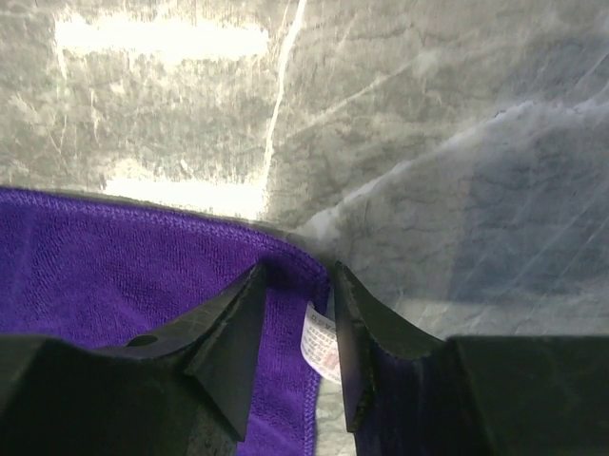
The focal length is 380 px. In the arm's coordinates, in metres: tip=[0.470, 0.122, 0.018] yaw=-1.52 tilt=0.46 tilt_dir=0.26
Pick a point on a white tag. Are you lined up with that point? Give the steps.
White tag: at (318, 344)
Where the gripper would land: (298, 272)
Error right in the image ≈ 0.010 m
Error up in the image ≈ -0.025 m
Image right, in the arm's axes = (cos(yaw), sin(yaw)) = (cos(-1.52), sin(-1.52)) = (0.051, -0.999)
Image up, in the arm's axes = (-sin(yaw), cos(yaw)) = (0.999, 0.051)
Move = error right × image right + error up × image up = 0.010 × (0.051, -0.999) + (-0.025) × (0.999, 0.051) = (-0.024, -0.011) m
Goal = tip + move = (0.470, 0.122) + (-0.024, -0.011) = (0.446, 0.111) m
Distance to move = √((-0.024)² + (-0.011)²) = 0.026 m
Lined up (within 0.02 m)? 0.026 ≥ 0.02, so no
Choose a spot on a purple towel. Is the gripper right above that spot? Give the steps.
Purple towel: at (96, 273)
Where the gripper would land: (298, 272)
Error right in the image ≈ -0.087 m
Error up in the image ≈ -0.006 m
Image right, in the arm's axes = (cos(yaw), sin(yaw)) = (cos(-1.52), sin(-1.52)) = (0.051, -0.999)
Image up, in the arm's axes = (-sin(yaw), cos(yaw)) = (0.999, 0.051)
Move = error right × image right + error up × image up = -0.087 × (0.051, -0.999) + (-0.006) × (0.999, 0.051) = (-0.010, 0.087) m
Goal = tip + move = (0.470, 0.122) + (-0.010, 0.087) = (0.460, 0.209) m
Distance to move = √((-0.010)² + 0.087²) = 0.088 m
Lined up (within 0.02 m)? 0.088 ≥ 0.02, so no
